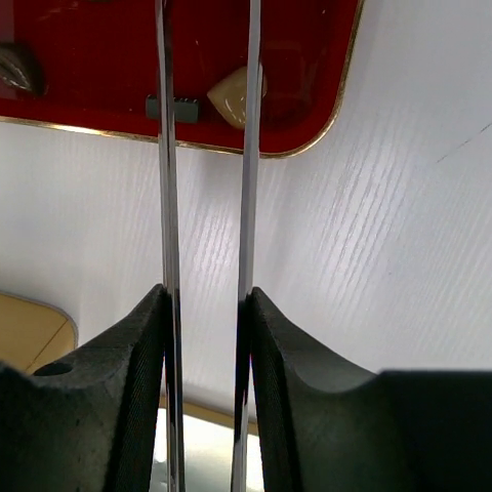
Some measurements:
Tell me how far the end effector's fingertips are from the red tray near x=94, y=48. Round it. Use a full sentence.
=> The red tray is located 14cm from the end effector's fingertips.
